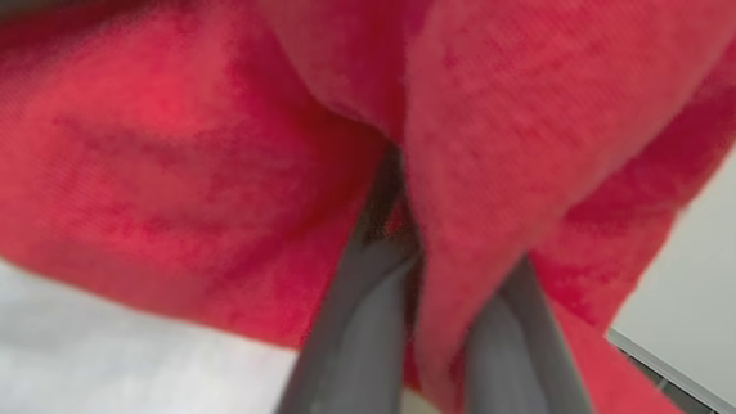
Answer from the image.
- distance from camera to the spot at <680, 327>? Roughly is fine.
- 71 centimeters.
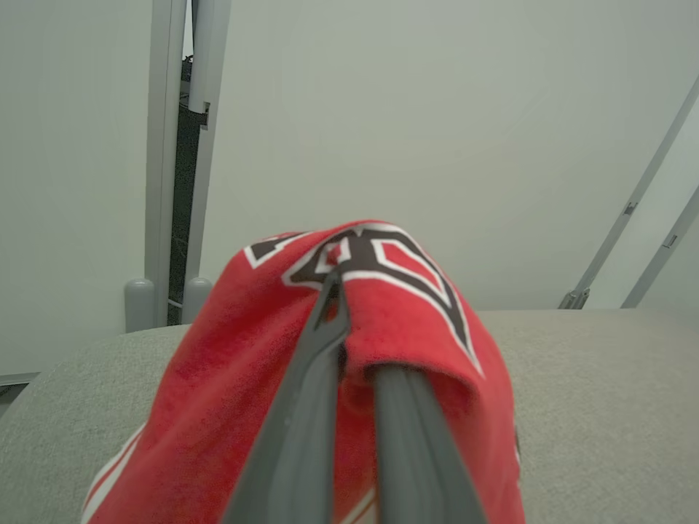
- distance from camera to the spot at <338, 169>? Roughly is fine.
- 56 centimeters.
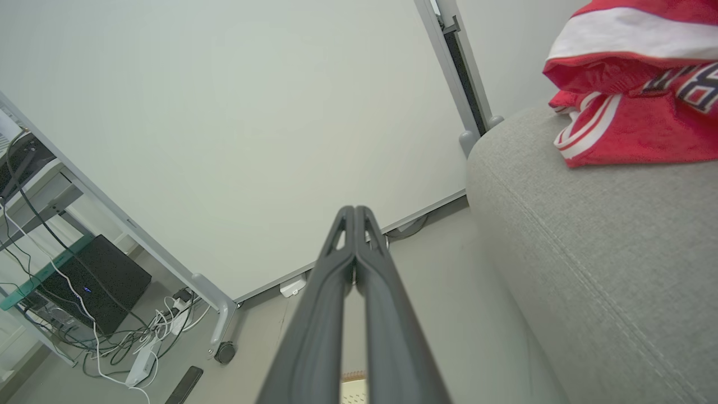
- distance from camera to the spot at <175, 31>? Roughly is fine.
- 59 centimeters.
